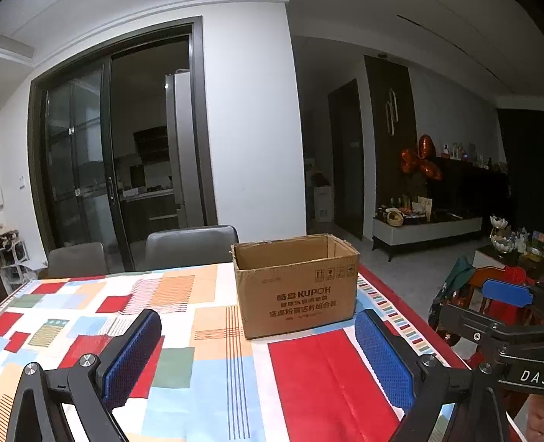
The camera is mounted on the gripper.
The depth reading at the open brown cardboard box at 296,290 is 0.402 m.
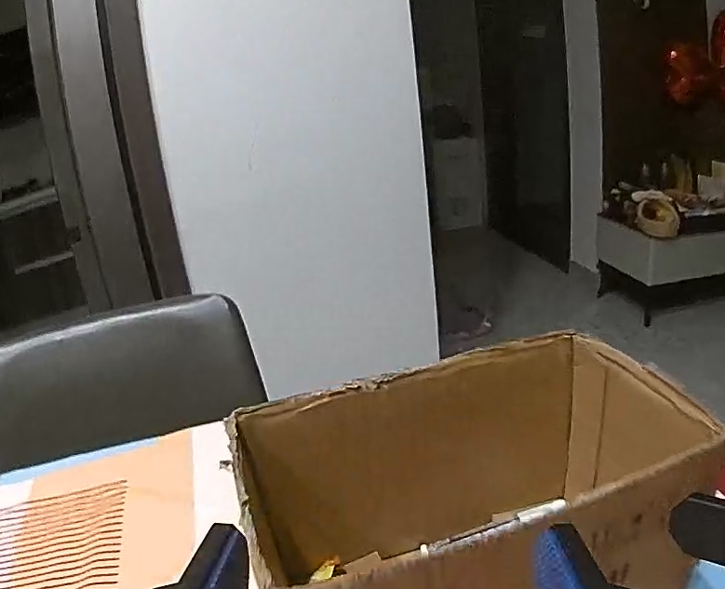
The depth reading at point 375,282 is 1.414 m.
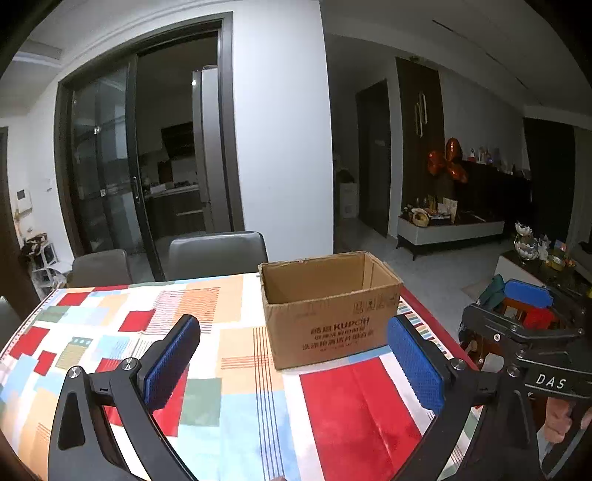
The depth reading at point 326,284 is 0.485 m.
